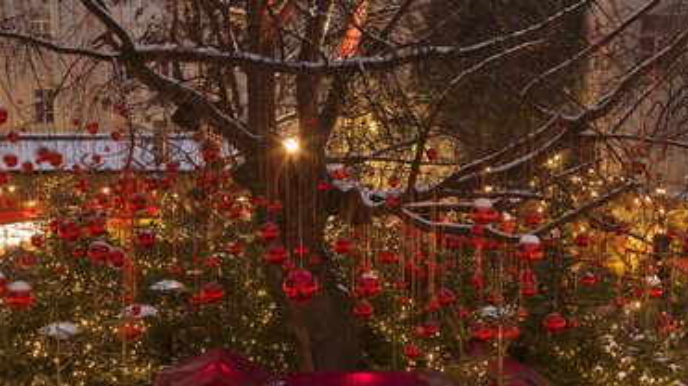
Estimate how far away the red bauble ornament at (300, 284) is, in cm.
898.4
